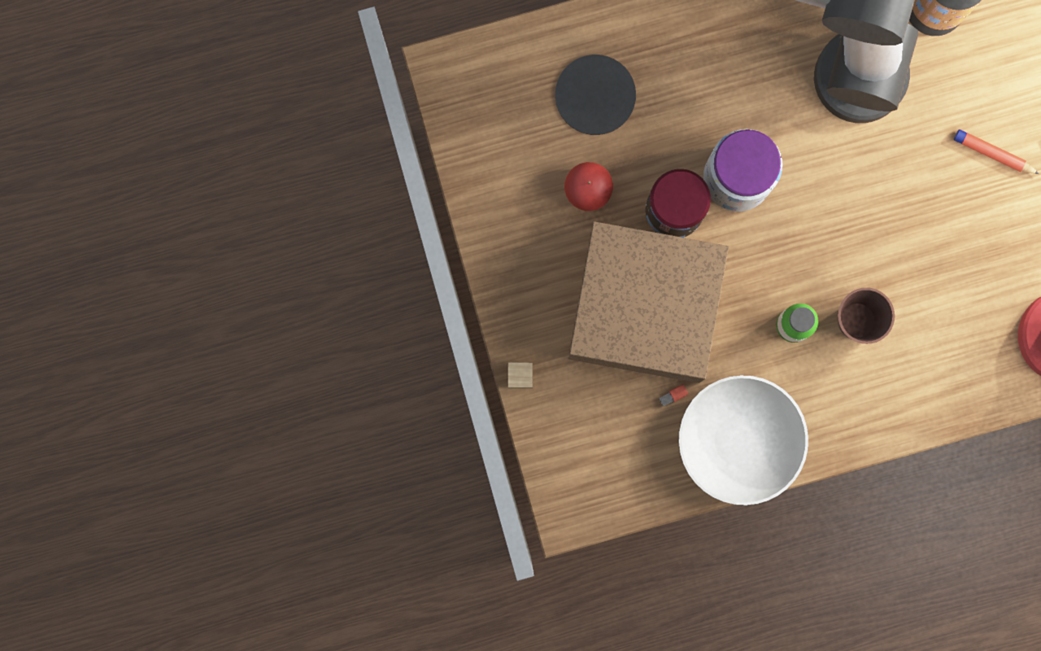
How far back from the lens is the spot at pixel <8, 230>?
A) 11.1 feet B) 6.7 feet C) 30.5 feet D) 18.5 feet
A) 11.1 feet
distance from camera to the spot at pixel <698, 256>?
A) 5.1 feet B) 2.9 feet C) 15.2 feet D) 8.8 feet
D) 8.8 feet
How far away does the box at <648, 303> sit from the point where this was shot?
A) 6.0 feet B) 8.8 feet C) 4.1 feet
B) 8.8 feet
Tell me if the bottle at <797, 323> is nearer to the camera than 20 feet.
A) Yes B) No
A) Yes
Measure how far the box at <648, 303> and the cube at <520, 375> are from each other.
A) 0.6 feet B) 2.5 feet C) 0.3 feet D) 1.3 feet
A) 0.6 feet
